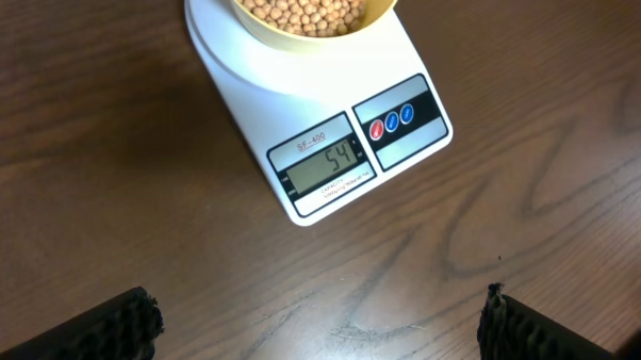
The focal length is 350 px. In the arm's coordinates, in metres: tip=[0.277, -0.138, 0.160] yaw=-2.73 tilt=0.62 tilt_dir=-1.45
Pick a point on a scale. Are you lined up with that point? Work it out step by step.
Scale: pixel (337, 110)
Going straight down, the gripper lands at: (276, 267)
Error right in the image ~ 0.039 m
Error up in the image ~ 0.115 m
Image right, in the arm's axes = (cos(yaw), sin(yaw)) = (cos(-2.73), sin(-2.73)) = (-0.916, -0.400)
Image up, in the arm's axes = (-sin(yaw), cos(yaw)) = (0.400, -0.916)
Move = error right * image right + error up * image up = 0.039 * (-0.916, -0.400) + 0.115 * (0.400, -0.916) = (0.010, -0.121) m
New position = tip + move = (0.277, -0.138) + (0.010, -0.121) = (0.287, -0.259) m
Length of the move = sqrt(0.010**2 + (-0.121)**2) = 0.121 m
Lined up (within 0.02 m)? 0.121 >= 0.02, so no
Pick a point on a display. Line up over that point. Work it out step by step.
Display: pixel (334, 159)
Going straight down, the gripper lands at: (276, 267)
Error right in the image ~ 0.039 m
Error up in the image ~ 0.079 m
Image right, in the arm's axes = (cos(yaw), sin(yaw)) = (cos(-2.73), sin(-2.73)) = (-0.916, -0.400)
Image up, in the arm's axes = (-sin(yaw), cos(yaw)) = (0.400, -0.916)
Move = error right * image right + error up * image up = 0.039 * (-0.916, -0.400) + 0.079 * (0.400, -0.916) = (-0.004, -0.088) m
New position = tip + move = (0.277, -0.138) + (-0.004, -0.088) = (0.273, -0.226) m
Length of the move = sqrt((-0.004)**2 + (-0.088)**2) = 0.088 m
Lined up before the move (within 0.02 m)? 0.088 >= 0.02, so no
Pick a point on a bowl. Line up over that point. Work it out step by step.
Bowl: pixel (278, 38)
Going straight down, the gripper lands at: (276, 267)
Error right in the image ~ -0.009 m
Error up in the image ~ 0.133 m
Image right, in the arm's axes = (cos(yaw), sin(yaw)) = (cos(-2.73), sin(-2.73)) = (-0.916, -0.400)
Image up, in the arm's axes = (-sin(yaw), cos(yaw)) = (0.400, -0.916)
Move = error right * image right + error up * image up = -0.009 * (-0.916, -0.400) + 0.133 * (0.400, -0.916) = (0.061, -0.118) m
New position = tip + move = (0.277, -0.138) + (0.061, -0.118) = (0.338, -0.256) m
Length of the move = sqrt(0.061**2 + (-0.118)**2) = 0.133 m
Lined up before the move (within 0.02 m)? 0.133 >= 0.02, so no
